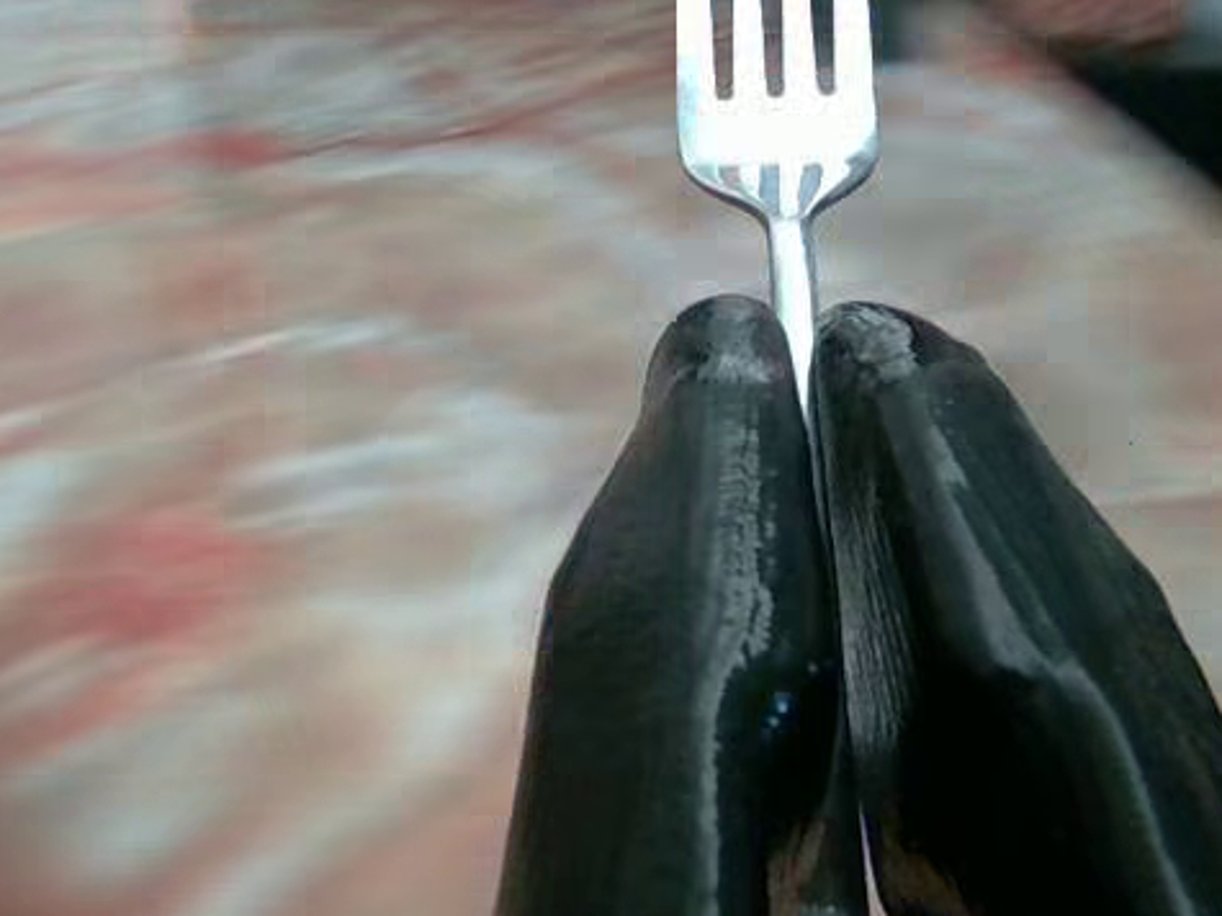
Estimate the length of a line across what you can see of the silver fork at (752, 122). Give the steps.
Physical span ≈ 2.3 cm
Edge pixels: (681, 128), (876, 114)
Apparent span = sqrt((876 - 681)^2 + (128 - 114)^2) = 196 px
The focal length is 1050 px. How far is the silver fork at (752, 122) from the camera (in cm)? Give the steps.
Distance from the camera = focal length * physical span / apparent span = 1050 * 2.3 / 196 = 12.3 cm
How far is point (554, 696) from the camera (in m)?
0.062
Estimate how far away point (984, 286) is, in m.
0.353
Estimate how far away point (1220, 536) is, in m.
0.246
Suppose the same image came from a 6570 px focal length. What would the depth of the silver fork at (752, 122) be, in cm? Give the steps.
Distance from the camera = focal length * physical span / apparent span = 6570 * 2.3 / 196 = 77.1 cm
